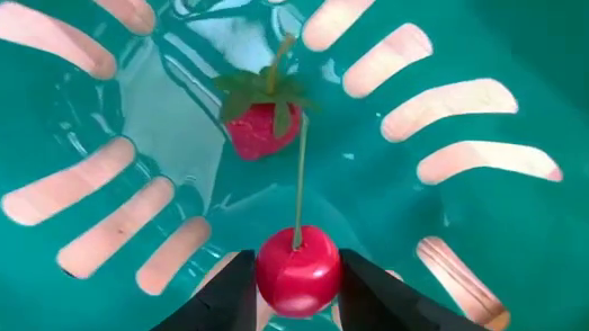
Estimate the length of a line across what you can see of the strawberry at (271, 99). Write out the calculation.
Real size ≈ 3.3 cm
Endpoints: (225, 124), (300, 85)
Apparent size = √((300 − 225)² + (124 − 85)²) = 85 px
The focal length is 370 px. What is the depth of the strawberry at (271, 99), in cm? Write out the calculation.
Distance from the camera = focal length × real size ÷ apparent size = 370 × 3.3 ÷ 85 = 14.4 cm
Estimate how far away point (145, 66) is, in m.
0.16
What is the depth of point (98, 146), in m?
0.17
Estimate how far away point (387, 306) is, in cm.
6.9
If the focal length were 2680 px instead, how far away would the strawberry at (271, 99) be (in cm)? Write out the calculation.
Distance from the camera = focal length × real size ÷ apparent size = 2680 × 3.3 ÷ 85 = 104.0 cm
